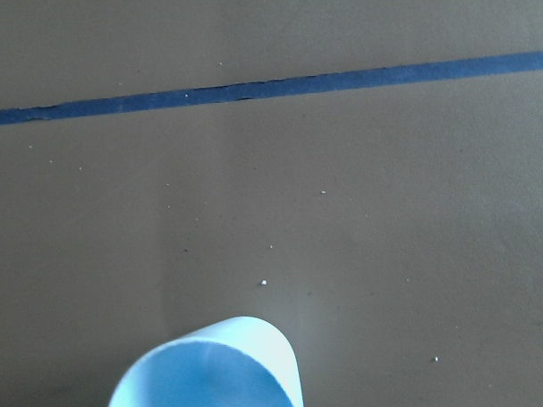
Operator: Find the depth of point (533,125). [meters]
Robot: Approximately 0.208 m.
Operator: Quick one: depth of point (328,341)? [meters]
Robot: Approximately 0.218 m.
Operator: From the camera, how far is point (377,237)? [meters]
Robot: Approximately 0.216 m.
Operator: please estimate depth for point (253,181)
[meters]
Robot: Approximately 0.224 m.
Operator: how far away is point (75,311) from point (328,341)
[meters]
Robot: Approximately 0.143 m.
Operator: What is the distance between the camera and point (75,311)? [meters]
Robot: Approximately 0.235 m.
